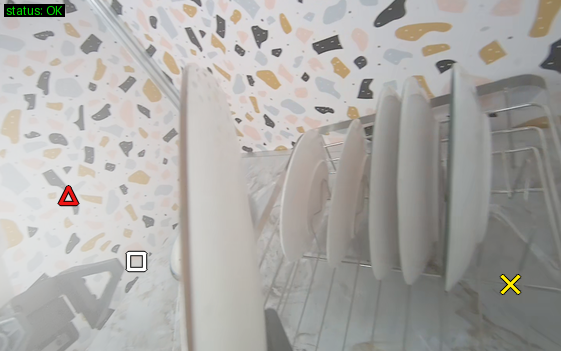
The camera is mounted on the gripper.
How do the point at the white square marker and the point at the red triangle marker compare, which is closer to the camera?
The point at the red triangle marker.
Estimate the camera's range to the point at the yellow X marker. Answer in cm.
Approx. 30.1 cm.
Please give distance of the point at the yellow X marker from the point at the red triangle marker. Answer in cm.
Approx. 85.5 cm.
